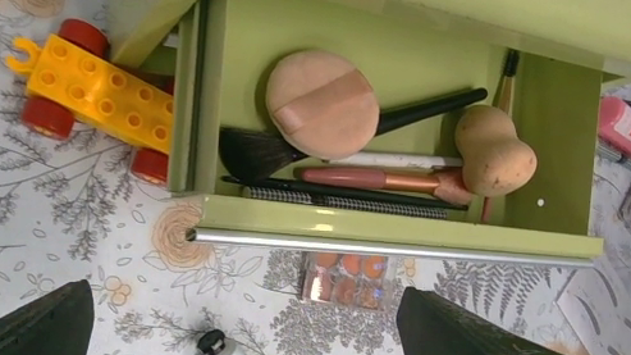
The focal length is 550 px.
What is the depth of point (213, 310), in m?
0.35
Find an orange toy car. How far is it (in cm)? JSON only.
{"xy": [94, 94], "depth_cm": 29.0}
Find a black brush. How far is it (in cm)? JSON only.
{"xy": [256, 155], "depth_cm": 26.3}
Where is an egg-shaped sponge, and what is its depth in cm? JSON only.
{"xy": [492, 150], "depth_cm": 30.0}
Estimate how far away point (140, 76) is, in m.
0.31
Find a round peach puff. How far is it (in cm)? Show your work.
Pixel: (320, 100)
Edges: (279, 61), (364, 146)
Apparent span = sqrt((364 - 279)^2 + (146 - 61)^2) = 120 px
True span ≈ 5.9 cm
Distance from the camera = focal length * true span / apparent span = 550 * 5.9 / 120 = 27.0 cm
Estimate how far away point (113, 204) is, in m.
0.32
